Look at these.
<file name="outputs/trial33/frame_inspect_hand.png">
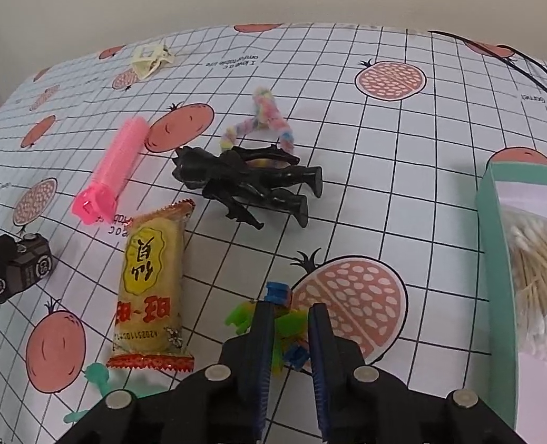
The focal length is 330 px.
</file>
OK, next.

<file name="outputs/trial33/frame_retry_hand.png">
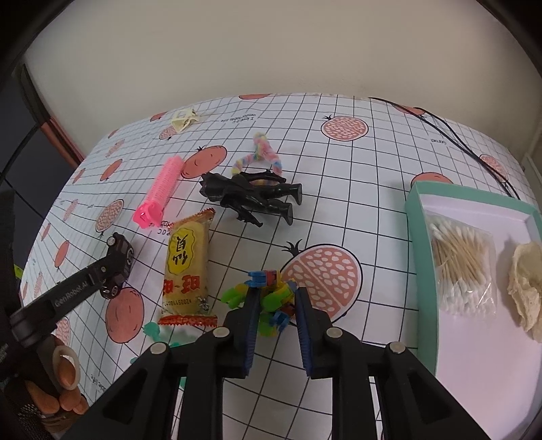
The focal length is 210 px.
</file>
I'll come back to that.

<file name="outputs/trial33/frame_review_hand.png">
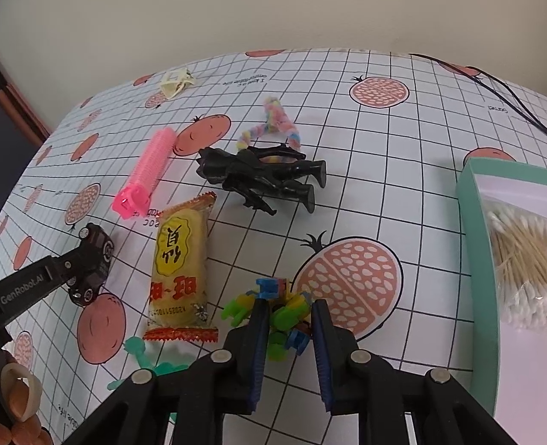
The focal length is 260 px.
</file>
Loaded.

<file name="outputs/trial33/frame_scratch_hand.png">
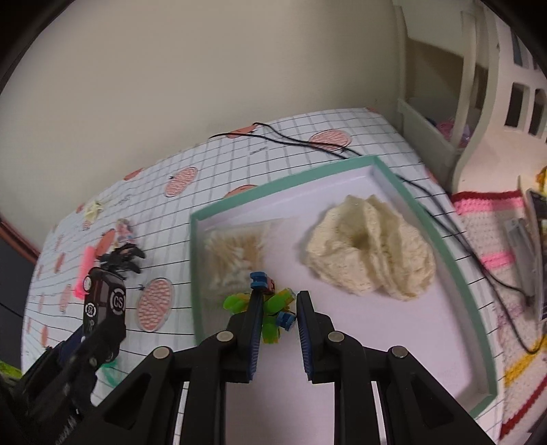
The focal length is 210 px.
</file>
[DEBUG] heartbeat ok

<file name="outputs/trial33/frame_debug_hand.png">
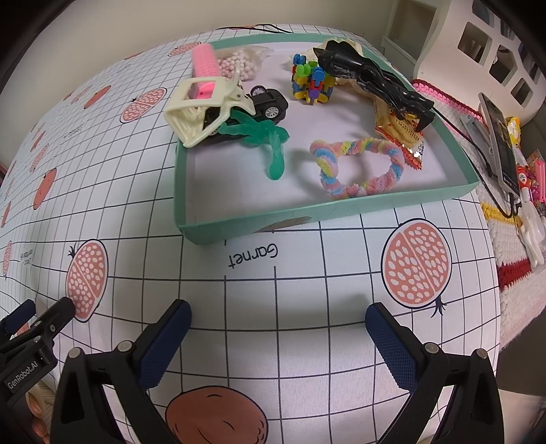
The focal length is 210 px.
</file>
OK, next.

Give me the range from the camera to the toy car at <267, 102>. About 0.128 metres from the camera.
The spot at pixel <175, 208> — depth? Roughly 0.098 metres.
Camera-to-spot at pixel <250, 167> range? About 0.141 metres.
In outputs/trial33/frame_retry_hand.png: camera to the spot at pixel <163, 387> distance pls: It's 0.049 metres away.
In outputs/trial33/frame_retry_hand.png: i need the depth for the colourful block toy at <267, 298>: Somewhere near 0.115 metres.
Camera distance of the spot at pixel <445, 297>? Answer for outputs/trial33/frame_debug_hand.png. Depth: 0.113 metres.
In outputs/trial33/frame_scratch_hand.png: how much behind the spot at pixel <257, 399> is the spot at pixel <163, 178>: 0.213 metres farther.
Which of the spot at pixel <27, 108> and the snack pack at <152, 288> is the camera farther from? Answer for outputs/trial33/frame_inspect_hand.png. The spot at pixel <27, 108>.
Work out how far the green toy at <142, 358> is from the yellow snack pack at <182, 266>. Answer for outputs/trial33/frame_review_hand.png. Straight line: 0.067 metres.
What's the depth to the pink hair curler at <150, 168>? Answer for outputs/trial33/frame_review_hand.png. Its depth is about 0.229 metres.
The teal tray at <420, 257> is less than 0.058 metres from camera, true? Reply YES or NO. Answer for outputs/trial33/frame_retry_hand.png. NO.
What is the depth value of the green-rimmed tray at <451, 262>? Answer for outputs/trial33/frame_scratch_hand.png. The camera is 0.137 metres from the green-rimmed tray at <451, 262>.
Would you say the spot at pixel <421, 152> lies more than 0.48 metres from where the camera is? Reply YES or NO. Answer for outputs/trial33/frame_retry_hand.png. NO.
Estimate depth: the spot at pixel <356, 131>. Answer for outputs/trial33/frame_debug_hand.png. Roughly 0.155 metres.
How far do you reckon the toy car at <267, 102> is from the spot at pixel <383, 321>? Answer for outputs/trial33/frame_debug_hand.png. I get 0.156 metres.
